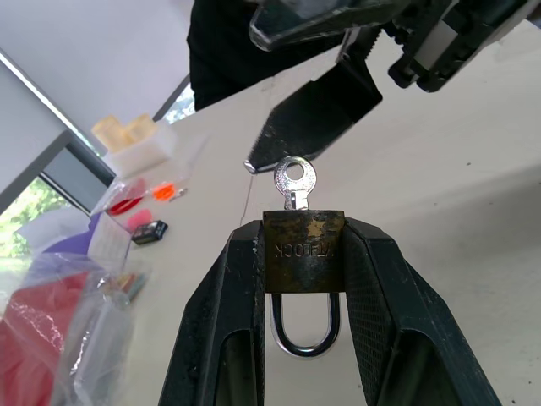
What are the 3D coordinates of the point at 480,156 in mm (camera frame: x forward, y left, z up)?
(295, -186, 45)

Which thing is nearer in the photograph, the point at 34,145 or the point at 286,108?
the point at 286,108

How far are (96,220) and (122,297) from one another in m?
0.126

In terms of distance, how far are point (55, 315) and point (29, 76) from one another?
76.0 cm

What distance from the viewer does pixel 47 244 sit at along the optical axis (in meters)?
0.409

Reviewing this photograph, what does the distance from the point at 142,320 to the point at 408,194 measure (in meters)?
0.294

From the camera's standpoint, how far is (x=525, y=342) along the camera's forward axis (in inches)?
7.41

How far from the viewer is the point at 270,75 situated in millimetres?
808

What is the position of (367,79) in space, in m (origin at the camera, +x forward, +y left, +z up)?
(0.150, -0.043, 0.057)

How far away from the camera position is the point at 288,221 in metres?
0.098

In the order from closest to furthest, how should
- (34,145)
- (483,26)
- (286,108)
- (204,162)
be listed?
1. (483,26)
2. (286,108)
3. (204,162)
4. (34,145)

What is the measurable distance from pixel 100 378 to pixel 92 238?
16.9cm

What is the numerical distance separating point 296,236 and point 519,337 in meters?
0.178

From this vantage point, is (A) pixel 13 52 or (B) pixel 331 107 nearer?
(B) pixel 331 107

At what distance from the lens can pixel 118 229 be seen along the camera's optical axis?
452 millimetres

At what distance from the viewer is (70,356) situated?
0.961ft

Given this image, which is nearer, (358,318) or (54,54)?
(358,318)

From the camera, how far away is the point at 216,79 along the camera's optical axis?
2.809 feet

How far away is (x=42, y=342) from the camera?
30.5 cm

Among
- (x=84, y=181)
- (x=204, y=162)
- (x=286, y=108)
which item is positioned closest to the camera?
(x=286, y=108)

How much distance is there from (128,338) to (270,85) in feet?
1.765

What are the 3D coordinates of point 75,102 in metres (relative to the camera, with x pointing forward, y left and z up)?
(0.897, 0.532, 0.281)

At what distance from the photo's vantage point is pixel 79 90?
3.005 feet
